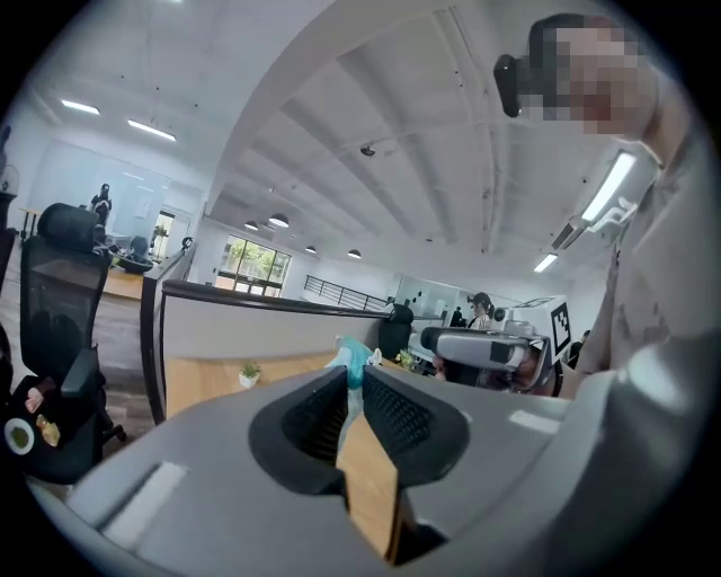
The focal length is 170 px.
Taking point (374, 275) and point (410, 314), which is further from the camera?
point (374, 275)

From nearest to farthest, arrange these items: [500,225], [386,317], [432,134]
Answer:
[386,317], [432,134], [500,225]

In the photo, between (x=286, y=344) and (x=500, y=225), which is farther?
(x=500, y=225)

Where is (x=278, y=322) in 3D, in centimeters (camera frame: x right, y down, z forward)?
(-36.2, 17.7, 75.6)

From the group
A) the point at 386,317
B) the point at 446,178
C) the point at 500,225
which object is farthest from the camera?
the point at 500,225

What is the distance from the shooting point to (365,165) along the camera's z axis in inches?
130.64

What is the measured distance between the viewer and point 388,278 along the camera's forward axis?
648.0 centimetres

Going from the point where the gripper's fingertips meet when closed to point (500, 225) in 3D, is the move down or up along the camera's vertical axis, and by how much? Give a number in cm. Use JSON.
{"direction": "up", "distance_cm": 152.2}

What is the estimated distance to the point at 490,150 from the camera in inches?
58.09

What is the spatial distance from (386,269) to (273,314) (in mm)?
6053

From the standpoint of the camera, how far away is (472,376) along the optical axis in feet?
0.523

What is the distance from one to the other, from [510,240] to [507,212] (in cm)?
139.2

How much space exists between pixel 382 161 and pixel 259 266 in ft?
18.738

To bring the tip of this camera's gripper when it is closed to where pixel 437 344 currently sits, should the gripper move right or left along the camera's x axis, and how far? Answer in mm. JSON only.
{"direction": "right", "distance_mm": 65}

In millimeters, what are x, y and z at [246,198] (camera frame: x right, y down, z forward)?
(-4270, -3409, 5555)

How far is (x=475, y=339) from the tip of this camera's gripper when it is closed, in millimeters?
101

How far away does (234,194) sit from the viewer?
532.9cm

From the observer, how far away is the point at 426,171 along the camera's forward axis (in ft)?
9.220

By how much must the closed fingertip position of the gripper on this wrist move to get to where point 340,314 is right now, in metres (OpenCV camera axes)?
(-0.102, 0.137, 0.977)

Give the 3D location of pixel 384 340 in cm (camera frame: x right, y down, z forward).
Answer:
(24.9, 46.8, 138.1)

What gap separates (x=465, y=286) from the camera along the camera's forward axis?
16.476ft

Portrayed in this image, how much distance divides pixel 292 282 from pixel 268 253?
1524mm

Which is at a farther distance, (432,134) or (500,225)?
(500,225)

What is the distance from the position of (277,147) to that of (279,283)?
485.2 cm

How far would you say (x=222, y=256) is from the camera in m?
5.766

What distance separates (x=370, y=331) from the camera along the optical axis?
1.414 metres

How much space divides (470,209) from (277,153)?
4.848 m
